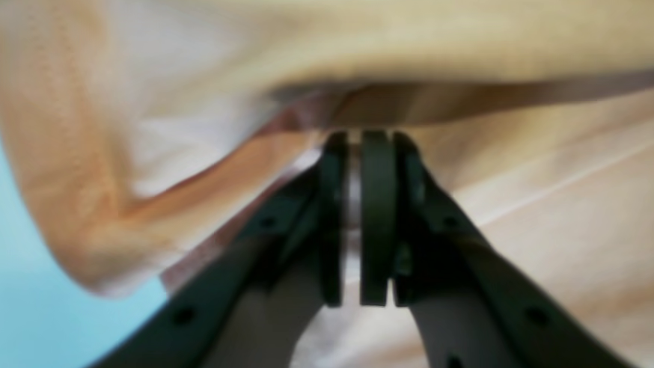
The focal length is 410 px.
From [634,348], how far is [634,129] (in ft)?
0.210

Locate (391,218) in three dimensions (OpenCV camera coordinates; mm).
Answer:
(14, 7, 88)

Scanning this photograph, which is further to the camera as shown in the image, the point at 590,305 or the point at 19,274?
the point at 19,274

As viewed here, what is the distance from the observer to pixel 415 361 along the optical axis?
131mm

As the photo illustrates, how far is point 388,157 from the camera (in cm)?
9.1

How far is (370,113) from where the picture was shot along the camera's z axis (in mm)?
114

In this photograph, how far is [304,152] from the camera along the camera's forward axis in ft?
0.390

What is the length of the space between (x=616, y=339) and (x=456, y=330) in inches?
2.88

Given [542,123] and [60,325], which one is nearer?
[542,123]

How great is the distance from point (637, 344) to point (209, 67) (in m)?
0.145

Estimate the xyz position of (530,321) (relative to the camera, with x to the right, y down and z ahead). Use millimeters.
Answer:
(31, 21, 58)

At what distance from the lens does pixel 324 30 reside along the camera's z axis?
0.354 ft

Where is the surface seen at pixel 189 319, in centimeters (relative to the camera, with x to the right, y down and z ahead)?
(-2.1, 2.1, 6.5)

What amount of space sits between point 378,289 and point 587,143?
70 millimetres

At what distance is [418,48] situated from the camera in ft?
0.347

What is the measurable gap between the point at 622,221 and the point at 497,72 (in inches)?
2.15

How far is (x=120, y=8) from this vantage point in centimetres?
11.4

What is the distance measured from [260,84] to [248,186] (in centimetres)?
3.0

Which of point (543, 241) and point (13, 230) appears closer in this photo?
point (543, 241)

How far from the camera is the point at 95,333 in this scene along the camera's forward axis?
0.561 feet

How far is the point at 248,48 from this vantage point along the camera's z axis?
112 millimetres
